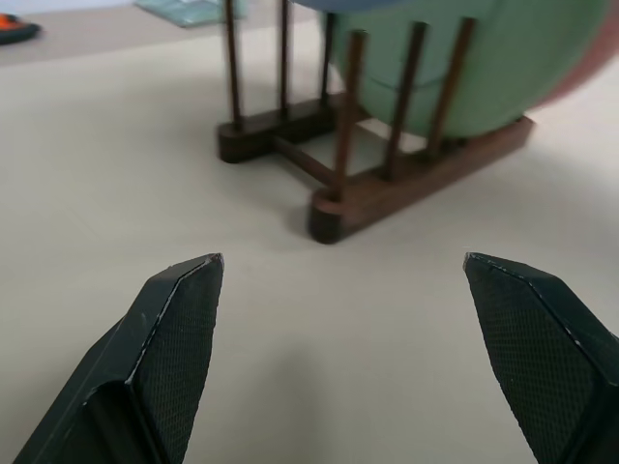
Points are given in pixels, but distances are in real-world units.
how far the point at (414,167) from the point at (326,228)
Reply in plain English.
Just about 73 millimetres.

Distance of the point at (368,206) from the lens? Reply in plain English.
That's 197 millimetres.

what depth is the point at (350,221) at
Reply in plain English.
I'd estimate 194 millimetres.

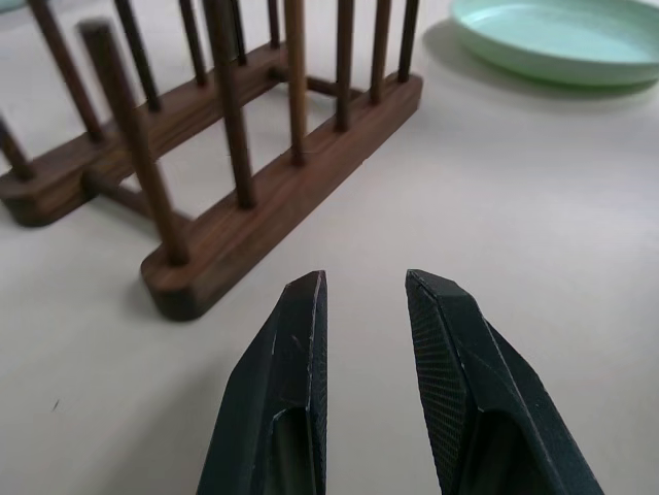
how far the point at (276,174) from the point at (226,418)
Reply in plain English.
Just about 135 millimetres.

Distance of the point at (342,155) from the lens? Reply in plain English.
That's 200 millimetres.

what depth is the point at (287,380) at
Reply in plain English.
I'd estimate 64 millimetres.

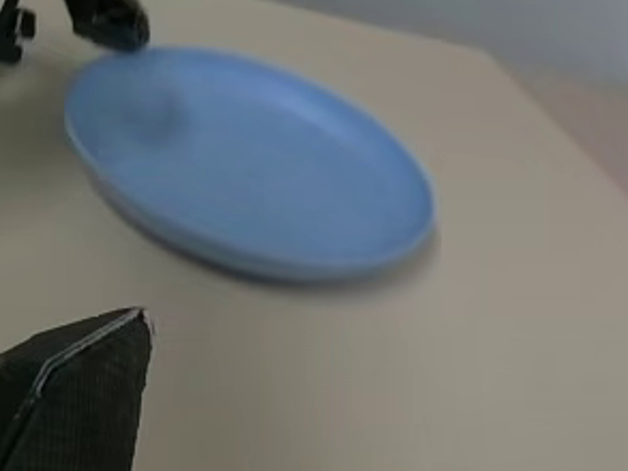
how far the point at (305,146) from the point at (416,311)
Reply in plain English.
Just about 140 millimetres.

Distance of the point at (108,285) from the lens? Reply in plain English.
That's 349 millimetres.

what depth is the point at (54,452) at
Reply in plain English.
I'd estimate 72 millimetres.

